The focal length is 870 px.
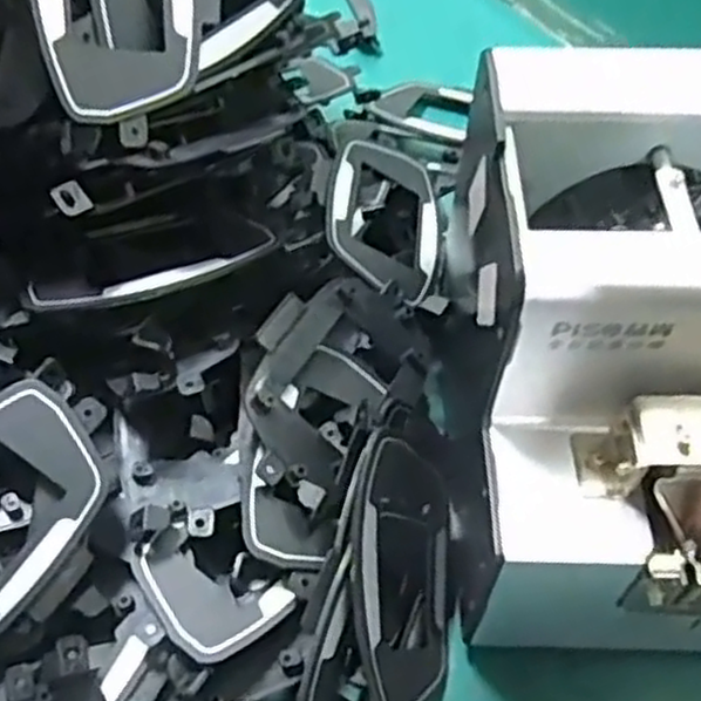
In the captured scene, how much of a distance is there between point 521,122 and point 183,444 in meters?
0.174

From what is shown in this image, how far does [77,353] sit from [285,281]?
0.091 m

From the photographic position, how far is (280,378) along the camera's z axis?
33.6cm

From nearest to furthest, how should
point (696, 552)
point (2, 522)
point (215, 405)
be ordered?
point (696, 552) < point (2, 522) < point (215, 405)

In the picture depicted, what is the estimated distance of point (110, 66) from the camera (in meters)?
0.329

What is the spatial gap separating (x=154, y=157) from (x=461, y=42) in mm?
348

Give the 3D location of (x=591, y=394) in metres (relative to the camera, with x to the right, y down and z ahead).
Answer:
(0.085, 0.017, 0.314)

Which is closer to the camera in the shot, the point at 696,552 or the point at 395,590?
the point at 696,552

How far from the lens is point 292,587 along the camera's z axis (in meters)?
0.304

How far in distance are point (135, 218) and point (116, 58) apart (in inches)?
2.71

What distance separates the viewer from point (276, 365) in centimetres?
33.6

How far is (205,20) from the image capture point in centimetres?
34.2

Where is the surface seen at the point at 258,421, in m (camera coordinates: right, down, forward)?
(-0.035, 0.027, 0.325)

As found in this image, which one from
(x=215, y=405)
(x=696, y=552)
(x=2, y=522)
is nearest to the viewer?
(x=696, y=552)

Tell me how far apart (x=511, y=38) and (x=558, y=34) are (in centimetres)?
3.0

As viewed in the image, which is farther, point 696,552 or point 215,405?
point 215,405

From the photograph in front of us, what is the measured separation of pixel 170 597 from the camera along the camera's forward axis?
0.298 m

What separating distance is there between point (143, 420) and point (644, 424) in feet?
0.615

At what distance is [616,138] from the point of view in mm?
331

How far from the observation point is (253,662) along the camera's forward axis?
0.973ft

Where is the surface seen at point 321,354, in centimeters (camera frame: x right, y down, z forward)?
(-1.3, 0.3, 36.8)

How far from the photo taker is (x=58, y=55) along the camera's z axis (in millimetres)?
317

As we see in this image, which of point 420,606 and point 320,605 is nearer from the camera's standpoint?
point 320,605
